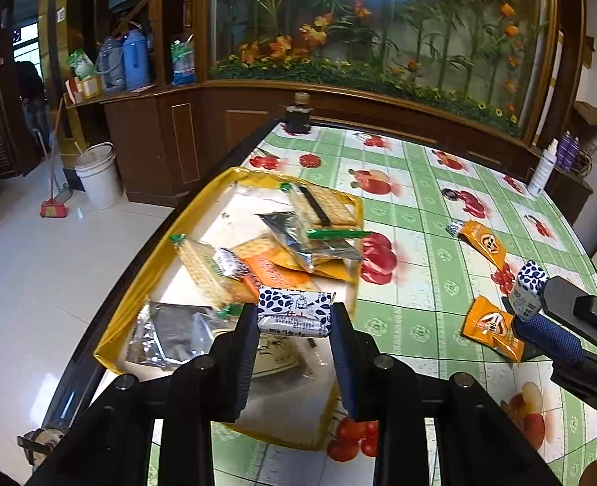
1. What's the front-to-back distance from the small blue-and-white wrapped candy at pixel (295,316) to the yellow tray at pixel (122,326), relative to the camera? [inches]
2.7
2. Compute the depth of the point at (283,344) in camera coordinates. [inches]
7.6
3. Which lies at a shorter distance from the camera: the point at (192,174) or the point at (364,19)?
point at (364,19)
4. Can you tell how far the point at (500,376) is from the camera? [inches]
8.0
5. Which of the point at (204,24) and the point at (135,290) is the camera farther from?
point at (204,24)
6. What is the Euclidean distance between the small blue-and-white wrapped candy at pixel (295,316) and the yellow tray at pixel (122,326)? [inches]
6.6
